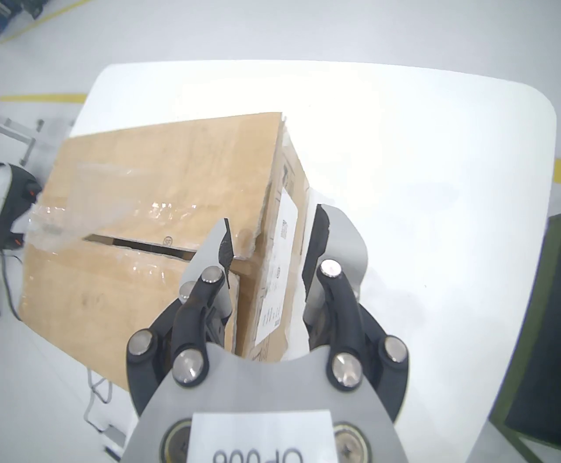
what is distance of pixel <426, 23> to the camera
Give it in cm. The camera is 102.1 centimeters from pixel <426, 23>.
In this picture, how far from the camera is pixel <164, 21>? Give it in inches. I'd say 64.8 inches.
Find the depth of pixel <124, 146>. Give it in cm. The camera is 22.7 centimeters from pixel <124, 146>.
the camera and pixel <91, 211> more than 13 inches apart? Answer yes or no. No
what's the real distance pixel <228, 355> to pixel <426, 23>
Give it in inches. About 67.8 inches, straight-line.
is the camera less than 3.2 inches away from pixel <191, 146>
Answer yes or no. No
